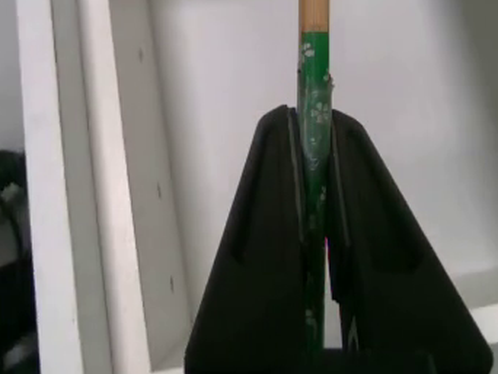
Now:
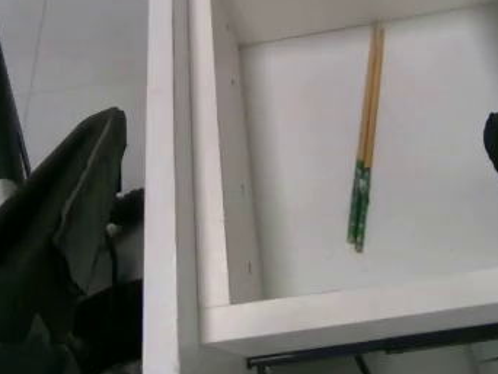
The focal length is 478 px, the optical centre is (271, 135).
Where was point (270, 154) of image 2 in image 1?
[191, 129]
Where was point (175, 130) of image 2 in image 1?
[72, 174]
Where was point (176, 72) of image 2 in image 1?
[67, 87]
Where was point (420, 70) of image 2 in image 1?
[358, 26]
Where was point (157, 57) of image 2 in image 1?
[38, 68]
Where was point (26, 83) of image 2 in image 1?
out of view
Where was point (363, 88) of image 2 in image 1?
[295, 46]
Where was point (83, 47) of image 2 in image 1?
out of view
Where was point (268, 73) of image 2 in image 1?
[185, 25]
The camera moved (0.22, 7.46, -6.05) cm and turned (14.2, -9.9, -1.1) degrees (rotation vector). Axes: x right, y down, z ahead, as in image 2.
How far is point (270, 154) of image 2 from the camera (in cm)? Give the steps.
Same point in image 1: (191, 129)
Lens distortion: small
With the camera's turn undone = (191, 129) rotated by (-14.2, 9.9, 1.1) degrees = (273, 248)
Parallax in y = 248 - 154 = 94 px
Pixels from centre = 248 - 135 = 113 px
Depth = (focal length · move down - pixels from centre · move ahead) / parallax = (478 · 7.46 - 113 · (-6.05)) / 94 = (3565.88 - (-683.65)) / 94 = 4249.53 / 94 = 45.2 cm
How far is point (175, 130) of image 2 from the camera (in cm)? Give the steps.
Same point in image 1: (72, 174)
Lens distortion: small
With the camera's turn undone = (72, 174) rotated by (-14.2, 9.9, 1.1) degrees = (154, 290)
Parallax in y = 290 - 130 = 160 px
Pixels from centre = 290 - 135 = 155 px
Depth = (focal length · move down - pixels from centre · move ahead) / parallax = (478 · 7.46 - 155 · (-6.05)) / 160 = (3565.88 - (-937.75)) / 160 = 4503.63 / 160 = 28.1 cm
